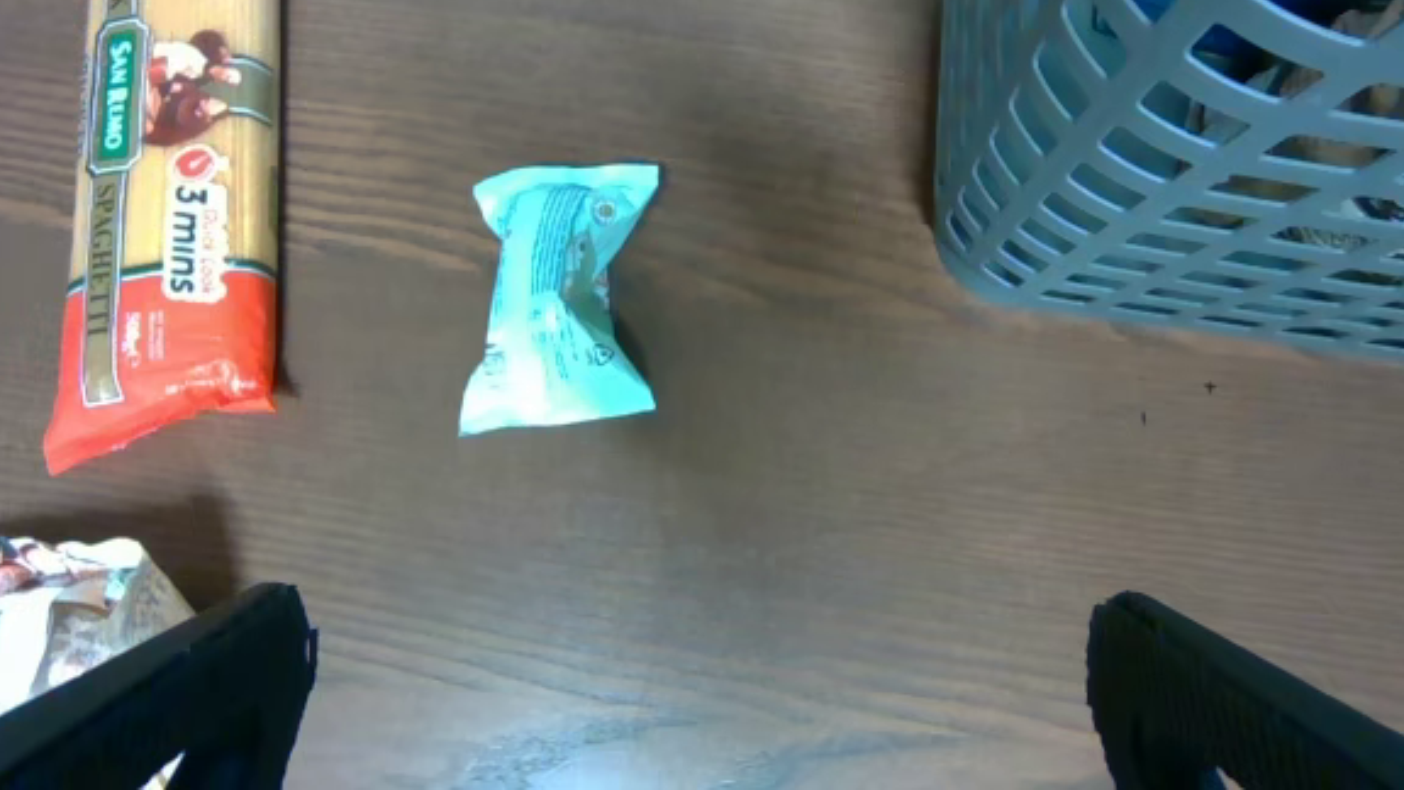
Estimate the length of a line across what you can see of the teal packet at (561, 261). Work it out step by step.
Physical span ≈ 11.5 cm
Edges: (556, 426), (564, 167)
Span in the image = √((564 - 556)² + (426 - 167)²) = 259 px
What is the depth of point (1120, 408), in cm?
37.0
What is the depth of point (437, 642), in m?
0.327
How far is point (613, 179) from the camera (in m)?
0.349
